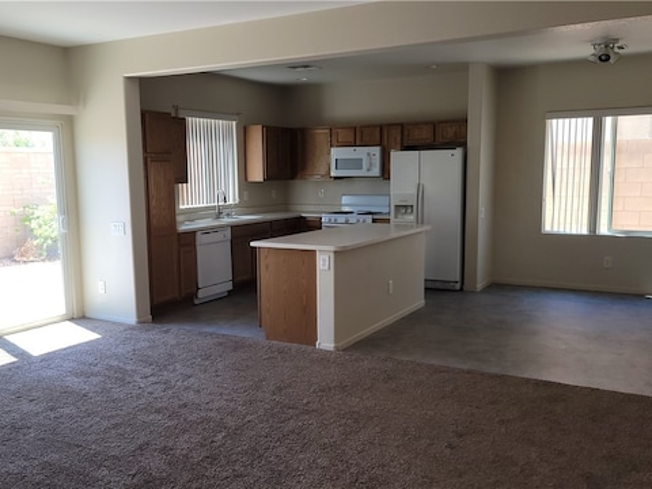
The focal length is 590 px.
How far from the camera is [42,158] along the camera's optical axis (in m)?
5.71

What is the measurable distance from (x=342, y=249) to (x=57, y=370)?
7.80ft

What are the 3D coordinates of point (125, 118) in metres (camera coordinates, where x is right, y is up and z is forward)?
(-1.91, 1.20, 5.61)

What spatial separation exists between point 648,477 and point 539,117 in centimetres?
539

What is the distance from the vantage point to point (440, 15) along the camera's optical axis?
414cm

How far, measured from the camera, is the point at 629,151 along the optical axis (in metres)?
7.12

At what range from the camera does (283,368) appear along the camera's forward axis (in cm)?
444

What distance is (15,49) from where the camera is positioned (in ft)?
17.5

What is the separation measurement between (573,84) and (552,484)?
5657 millimetres

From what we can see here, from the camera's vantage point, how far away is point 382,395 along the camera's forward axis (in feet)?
12.8

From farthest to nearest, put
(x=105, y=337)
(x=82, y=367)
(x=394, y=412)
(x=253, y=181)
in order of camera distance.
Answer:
1. (x=253, y=181)
2. (x=105, y=337)
3. (x=82, y=367)
4. (x=394, y=412)

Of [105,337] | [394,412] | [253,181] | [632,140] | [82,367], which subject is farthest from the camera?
[253,181]

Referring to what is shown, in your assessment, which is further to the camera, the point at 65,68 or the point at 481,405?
the point at 65,68

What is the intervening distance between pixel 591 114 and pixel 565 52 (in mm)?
1043

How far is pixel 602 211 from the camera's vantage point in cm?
734

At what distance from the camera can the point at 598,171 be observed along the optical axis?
286 inches

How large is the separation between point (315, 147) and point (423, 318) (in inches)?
140

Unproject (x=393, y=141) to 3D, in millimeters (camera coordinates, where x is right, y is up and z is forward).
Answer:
(896, 1369, 7928)

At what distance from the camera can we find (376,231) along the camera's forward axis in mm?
5862

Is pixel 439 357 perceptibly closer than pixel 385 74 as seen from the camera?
Yes

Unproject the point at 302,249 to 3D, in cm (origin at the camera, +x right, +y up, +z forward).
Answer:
(-20, -4, 495)

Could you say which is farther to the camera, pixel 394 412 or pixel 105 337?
pixel 105 337

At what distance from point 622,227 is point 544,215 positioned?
0.91m
